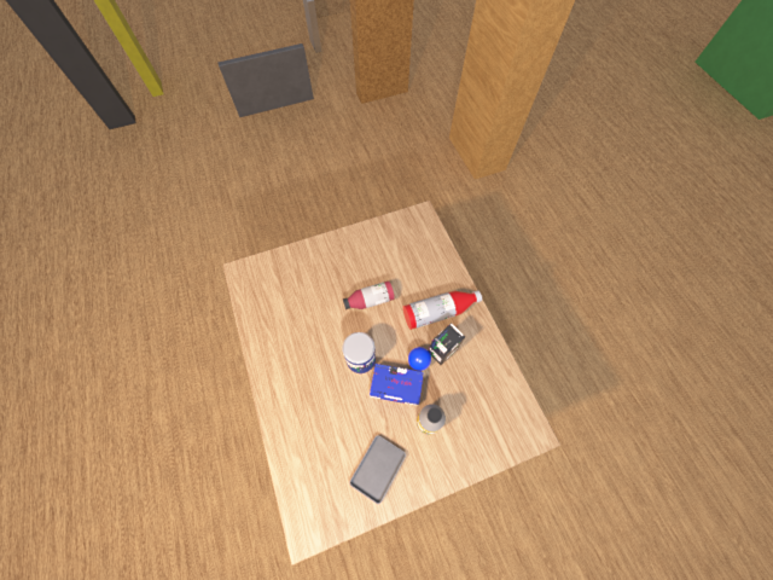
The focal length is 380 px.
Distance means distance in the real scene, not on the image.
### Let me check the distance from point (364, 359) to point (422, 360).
5.8 in

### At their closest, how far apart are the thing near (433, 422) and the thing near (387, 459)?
2.4 in

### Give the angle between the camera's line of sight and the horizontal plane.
65°

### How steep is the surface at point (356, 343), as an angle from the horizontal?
0°

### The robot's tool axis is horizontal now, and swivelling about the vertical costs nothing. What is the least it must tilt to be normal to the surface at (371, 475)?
90°

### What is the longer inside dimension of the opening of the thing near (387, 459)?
4.5 in

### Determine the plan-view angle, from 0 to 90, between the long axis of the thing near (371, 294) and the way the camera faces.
70°

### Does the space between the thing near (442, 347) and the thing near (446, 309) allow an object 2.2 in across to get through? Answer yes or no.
No

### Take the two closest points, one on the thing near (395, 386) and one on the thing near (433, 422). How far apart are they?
0.6 in

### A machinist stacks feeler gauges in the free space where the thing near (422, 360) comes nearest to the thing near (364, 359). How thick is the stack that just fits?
3.2 in

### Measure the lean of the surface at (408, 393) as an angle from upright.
90°

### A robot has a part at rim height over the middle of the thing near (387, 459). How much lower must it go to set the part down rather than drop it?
0.5 in

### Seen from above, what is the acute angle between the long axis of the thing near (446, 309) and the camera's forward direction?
71°

